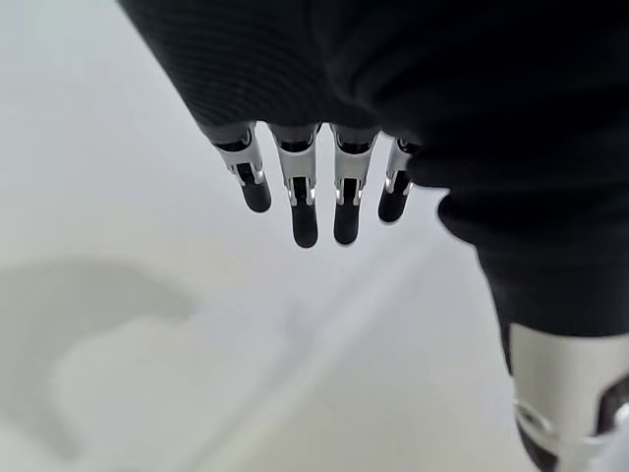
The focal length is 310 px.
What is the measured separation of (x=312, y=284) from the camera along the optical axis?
49.2 centimetres

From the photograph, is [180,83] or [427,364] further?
[427,364]

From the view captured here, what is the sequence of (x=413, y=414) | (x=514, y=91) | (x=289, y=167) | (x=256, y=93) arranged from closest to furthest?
(x=514, y=91) → (x=256, y=93) → (x=289, y=167) → (x=413, y=414)

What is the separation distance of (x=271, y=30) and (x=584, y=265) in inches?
3.16

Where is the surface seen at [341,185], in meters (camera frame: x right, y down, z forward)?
(0.011, -0.037, 0.167)

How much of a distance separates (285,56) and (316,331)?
467 mm

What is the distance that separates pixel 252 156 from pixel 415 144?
0.093m

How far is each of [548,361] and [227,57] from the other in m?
0.107

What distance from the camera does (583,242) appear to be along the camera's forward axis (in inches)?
2.41

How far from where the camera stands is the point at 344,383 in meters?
0.513

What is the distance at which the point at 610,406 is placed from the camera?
0.079 metres

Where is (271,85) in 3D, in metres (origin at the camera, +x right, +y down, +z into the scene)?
(-0.012, -0.040, 0.073)

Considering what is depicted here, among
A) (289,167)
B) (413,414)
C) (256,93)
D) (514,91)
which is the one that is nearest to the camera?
(514,91)

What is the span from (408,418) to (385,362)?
0.349 ft

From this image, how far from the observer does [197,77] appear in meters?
0.073

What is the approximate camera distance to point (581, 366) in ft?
0.250

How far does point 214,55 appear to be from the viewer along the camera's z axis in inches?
2.62

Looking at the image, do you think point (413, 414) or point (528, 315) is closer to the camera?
point (528, 315)

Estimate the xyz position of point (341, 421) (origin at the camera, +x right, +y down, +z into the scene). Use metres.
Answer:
(0.033, 0.278, 0.512)

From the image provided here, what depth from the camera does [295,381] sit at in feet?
1.623

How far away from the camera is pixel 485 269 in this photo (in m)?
0.082

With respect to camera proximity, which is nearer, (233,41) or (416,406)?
(233,41)

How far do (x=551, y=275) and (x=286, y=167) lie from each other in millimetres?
110
